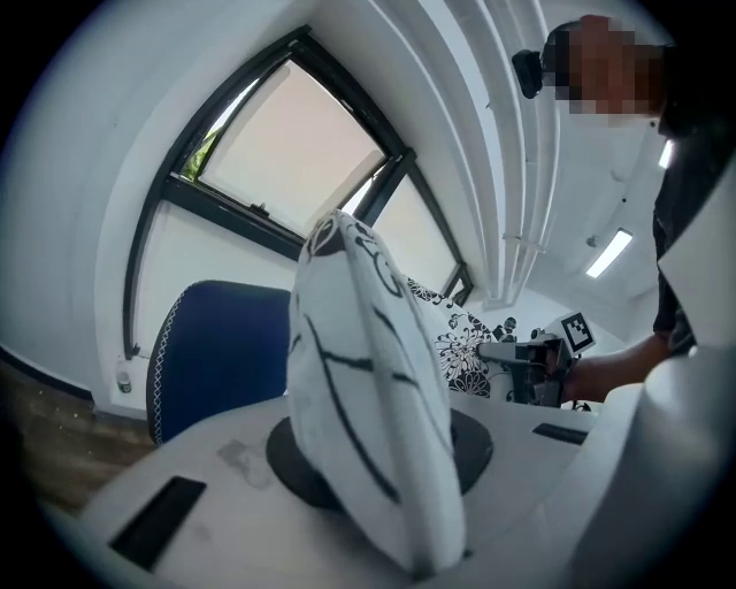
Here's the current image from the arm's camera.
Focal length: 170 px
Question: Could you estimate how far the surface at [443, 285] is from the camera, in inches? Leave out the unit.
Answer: 55.5

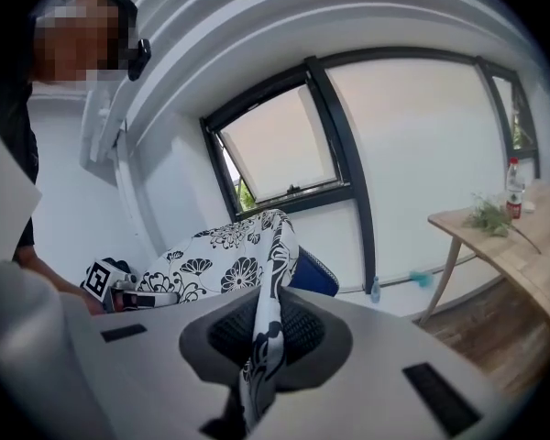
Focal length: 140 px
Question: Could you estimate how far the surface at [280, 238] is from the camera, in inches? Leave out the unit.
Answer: 4.9

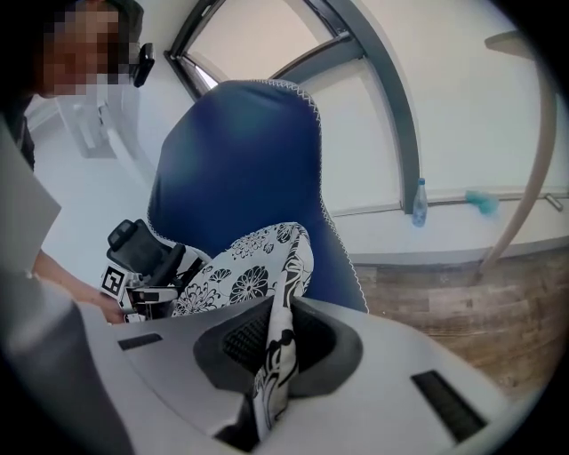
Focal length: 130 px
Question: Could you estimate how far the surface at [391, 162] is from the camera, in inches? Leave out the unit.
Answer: 19.6

